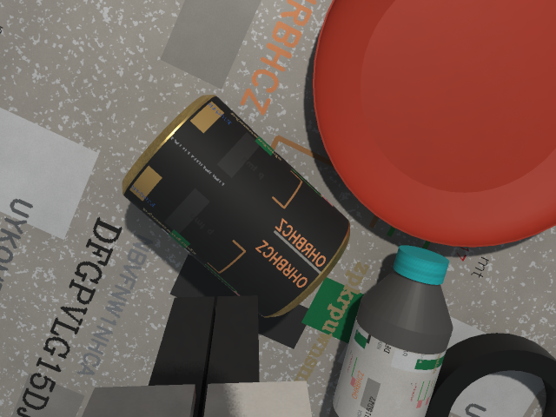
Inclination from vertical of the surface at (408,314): 55 deg
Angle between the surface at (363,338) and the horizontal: 63 deg
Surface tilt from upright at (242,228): 88 deg
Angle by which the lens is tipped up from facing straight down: 12 deg
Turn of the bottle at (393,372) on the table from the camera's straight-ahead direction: 13 deg
